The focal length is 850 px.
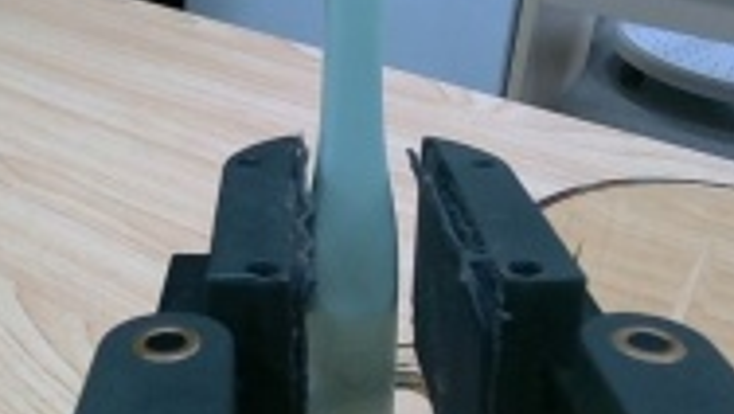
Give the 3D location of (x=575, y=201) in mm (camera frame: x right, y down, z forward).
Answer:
(33, -1, 142)

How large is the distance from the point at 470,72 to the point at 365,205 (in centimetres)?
151.1

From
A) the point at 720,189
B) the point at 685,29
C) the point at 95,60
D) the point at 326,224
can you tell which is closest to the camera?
the point at 326,224

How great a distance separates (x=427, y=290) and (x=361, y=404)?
0.059 ft

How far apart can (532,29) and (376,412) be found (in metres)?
1.493

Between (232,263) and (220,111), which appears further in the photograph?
(220,111)

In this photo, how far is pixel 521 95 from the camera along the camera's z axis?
1587 millimetres

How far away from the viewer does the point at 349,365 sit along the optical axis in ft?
0.327

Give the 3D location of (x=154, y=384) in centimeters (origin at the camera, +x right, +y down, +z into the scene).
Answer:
(-1.7, 1.4, 6.5)

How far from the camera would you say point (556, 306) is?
7.7cm

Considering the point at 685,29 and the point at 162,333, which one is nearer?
the point at 162,333

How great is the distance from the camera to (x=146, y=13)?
48.4 centimetres

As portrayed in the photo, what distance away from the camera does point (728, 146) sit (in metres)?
1.853

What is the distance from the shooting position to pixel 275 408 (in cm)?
8.0

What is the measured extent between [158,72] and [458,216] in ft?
1.158

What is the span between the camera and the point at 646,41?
6.650ft

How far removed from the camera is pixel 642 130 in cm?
188.1

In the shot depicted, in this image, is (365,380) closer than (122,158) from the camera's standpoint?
Yes

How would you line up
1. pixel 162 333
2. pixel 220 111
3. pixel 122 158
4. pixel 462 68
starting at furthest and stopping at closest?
pixel 462 68 → pixel 220 111 → pixel 122 158 → pixel 162 333

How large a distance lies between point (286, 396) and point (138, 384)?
0.018m

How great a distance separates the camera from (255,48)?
0.452 m

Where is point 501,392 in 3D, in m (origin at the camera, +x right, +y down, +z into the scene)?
(0.012, 0.016, 0.078)

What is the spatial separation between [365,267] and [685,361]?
37 mm
